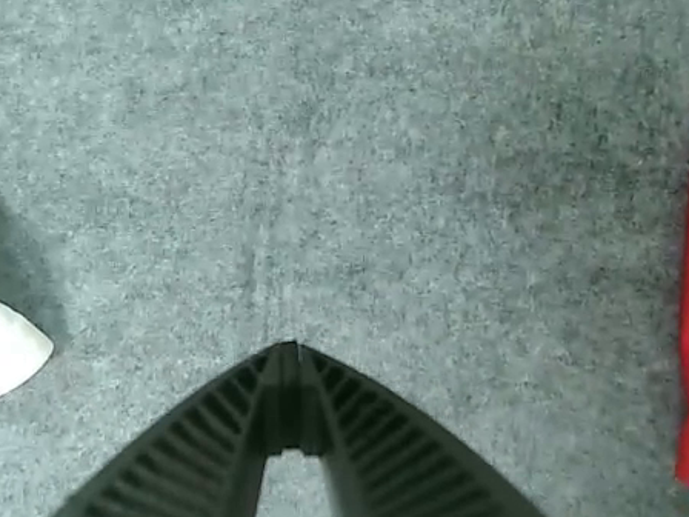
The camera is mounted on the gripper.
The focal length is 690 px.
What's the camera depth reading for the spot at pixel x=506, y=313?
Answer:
About 269mm.
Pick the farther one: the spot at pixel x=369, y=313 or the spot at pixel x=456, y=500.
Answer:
That would be the spot at pixel x=369, y=313.
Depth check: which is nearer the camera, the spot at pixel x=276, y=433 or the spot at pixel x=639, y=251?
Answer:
It looks like the spot at pixel x=276, y=433 is nearer.
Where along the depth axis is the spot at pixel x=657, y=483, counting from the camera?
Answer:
It's about 265mm away.
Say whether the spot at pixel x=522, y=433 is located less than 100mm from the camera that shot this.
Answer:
No.
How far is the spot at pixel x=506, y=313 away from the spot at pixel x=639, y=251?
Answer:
Around 55mm.
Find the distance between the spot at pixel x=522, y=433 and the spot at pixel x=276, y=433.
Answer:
I'd say 173mm.
